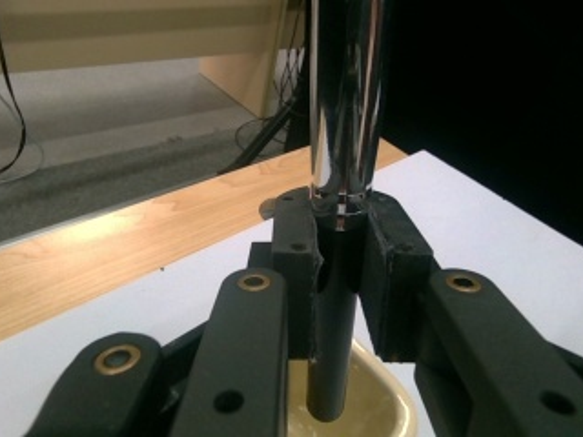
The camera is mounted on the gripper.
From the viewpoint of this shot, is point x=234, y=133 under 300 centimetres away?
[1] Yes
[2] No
[1] Yes
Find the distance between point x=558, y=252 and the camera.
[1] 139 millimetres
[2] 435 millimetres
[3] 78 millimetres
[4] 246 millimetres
[2] 435 millimetres
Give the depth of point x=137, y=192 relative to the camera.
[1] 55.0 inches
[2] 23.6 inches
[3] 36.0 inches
[1] 55.0 inches
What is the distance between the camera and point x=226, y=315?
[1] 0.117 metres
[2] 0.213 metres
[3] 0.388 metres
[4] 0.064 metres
[4] 0.064 metres
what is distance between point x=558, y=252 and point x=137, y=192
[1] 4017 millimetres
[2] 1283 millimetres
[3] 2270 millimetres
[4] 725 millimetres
[2] 1283 millimetres
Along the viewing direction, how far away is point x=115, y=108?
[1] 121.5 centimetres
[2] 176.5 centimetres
[2] 176.5 centimetres
